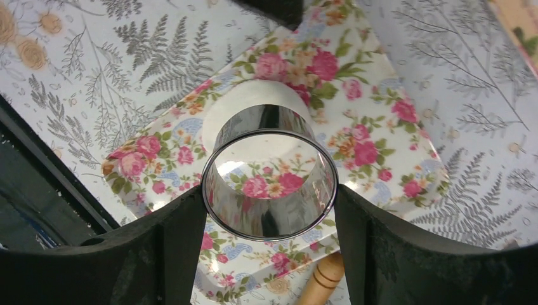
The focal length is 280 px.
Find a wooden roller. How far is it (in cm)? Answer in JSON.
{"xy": [327, 274], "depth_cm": 28.6}
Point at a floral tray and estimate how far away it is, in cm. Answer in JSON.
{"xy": [325, 58], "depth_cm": 24.3}
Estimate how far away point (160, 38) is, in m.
0.254
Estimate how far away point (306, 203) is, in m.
0.162
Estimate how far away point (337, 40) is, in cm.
23.8
